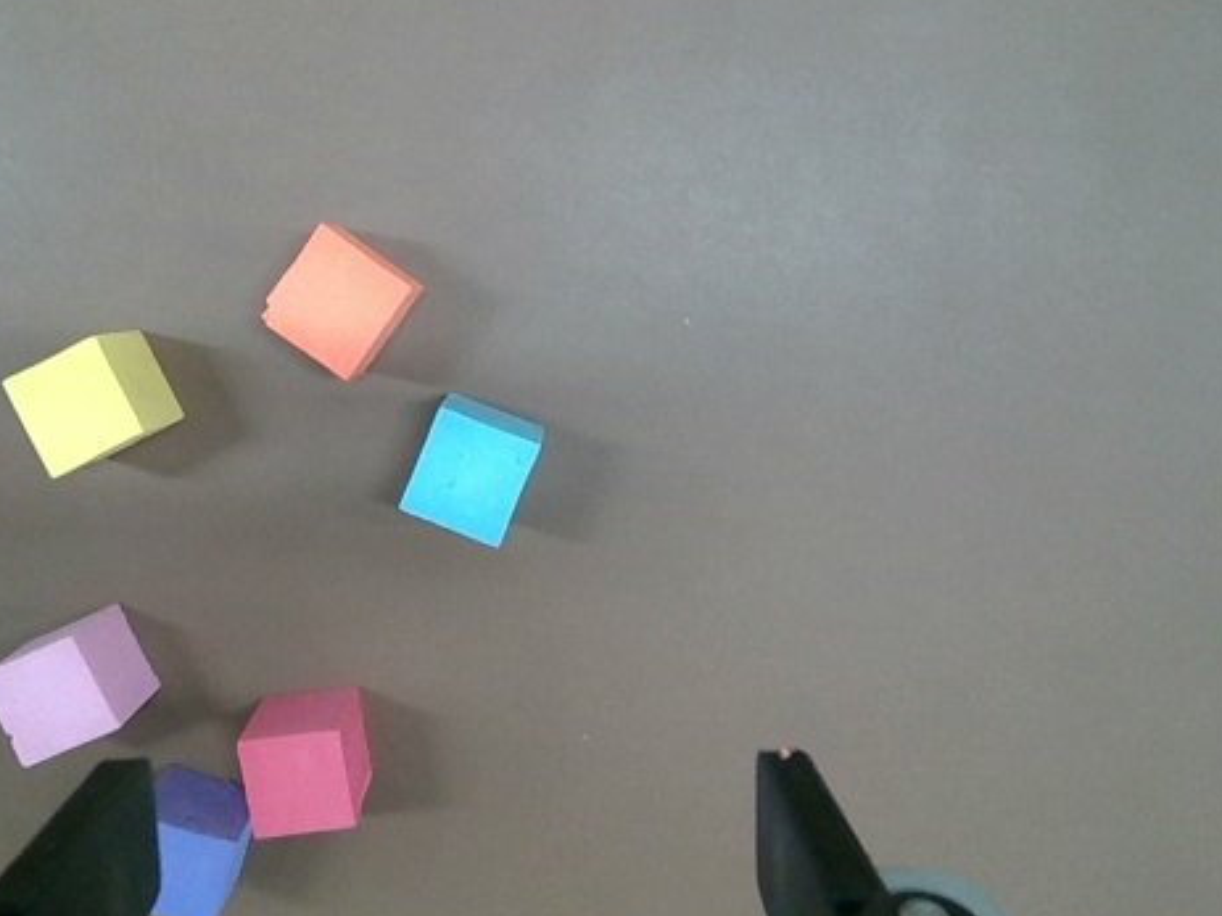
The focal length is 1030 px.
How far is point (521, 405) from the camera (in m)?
0.596
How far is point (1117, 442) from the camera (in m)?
0.581
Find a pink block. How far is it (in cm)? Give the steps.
Position in the image: (304, 766)
Edge pixels: (296, 696), (313, 829)
Span in the image = sqrt((313 - 296)^2 + (829 - 696)^2) = 134 px
Real span ≈ 7.6 cm
Depth = focal length * real span / span in the image = 1030 * 7.6 / 134 = 58.4 cm
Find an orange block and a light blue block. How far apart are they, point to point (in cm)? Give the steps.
Orange block: pixel (341, 299), depth ≈ 53.4 cm
Light blue block: pixel (481, 450), depth ≈ 54.2 cm
Offset in the image plane ≈ 10.7 cm
Depth offset = 54.2 - 53.4 = 0.8 cm
Straight-line distance = sqrt(offset in the image plane^2 + depth offset^2) = sqrt(10.7^2 + 0.8^2) = 10.7 cm
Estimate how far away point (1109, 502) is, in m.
0.585
